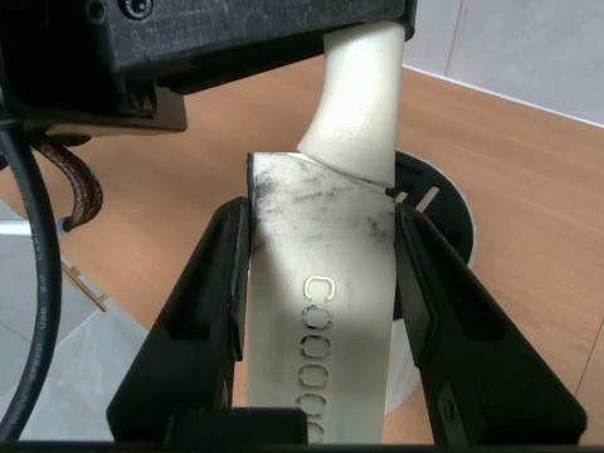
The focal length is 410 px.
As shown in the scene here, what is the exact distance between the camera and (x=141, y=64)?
10.3 cm

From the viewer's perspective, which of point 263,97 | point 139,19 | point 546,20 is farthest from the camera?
point 263,97

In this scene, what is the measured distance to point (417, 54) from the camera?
0.704m

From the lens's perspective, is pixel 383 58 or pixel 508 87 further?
pixel 508 87

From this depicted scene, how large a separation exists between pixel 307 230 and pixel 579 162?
591 mm

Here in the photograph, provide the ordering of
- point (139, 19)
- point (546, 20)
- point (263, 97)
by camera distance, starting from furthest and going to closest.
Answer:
point (263, 97)
point (546, 20)
point (139, 19)

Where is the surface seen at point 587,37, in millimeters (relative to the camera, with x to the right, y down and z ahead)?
(366, -244, 538)

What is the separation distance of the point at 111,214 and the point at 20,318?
76.3cm

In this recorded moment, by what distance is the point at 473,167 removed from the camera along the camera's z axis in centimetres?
58.2

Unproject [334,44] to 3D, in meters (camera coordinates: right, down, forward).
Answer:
(0.009, -0.050, 0.114)

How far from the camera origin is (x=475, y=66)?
2.154 feet

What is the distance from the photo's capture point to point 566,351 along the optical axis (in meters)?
0.414

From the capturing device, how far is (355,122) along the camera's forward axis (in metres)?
0.115

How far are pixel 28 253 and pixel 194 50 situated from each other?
1.163 metres

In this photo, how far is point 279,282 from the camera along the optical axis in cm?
11.9

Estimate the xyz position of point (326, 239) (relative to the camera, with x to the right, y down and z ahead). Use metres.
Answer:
(0.007, 0.004, 0.118)

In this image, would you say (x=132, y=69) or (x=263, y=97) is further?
(x=263, y=97)

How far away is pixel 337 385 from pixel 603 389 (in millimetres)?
392

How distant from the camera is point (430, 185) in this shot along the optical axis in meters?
0.292

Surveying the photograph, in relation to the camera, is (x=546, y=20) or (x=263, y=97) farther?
(x=263, y=97)

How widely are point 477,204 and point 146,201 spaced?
1.485 feet

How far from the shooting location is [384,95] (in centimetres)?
11.4

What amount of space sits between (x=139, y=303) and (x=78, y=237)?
15.5 centimetres
